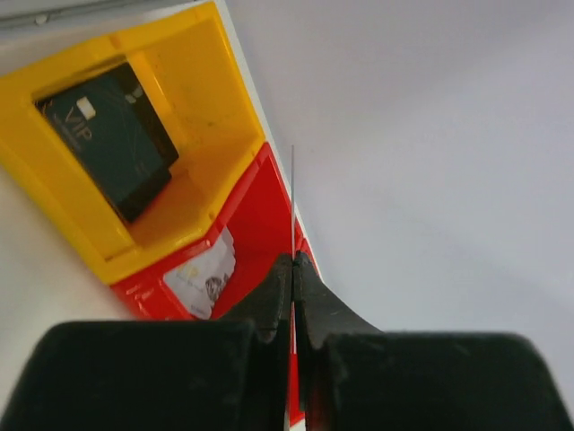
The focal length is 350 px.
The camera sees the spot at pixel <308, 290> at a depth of 10.0 cm.
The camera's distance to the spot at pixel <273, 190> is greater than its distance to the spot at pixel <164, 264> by 12.9 cm.
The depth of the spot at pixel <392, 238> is 60.2 cm.
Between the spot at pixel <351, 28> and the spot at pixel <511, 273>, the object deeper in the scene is the spot at pixel <511, 273>.
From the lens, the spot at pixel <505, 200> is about 50.8 cm away.
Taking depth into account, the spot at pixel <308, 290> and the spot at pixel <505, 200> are 51.4 cm apart.
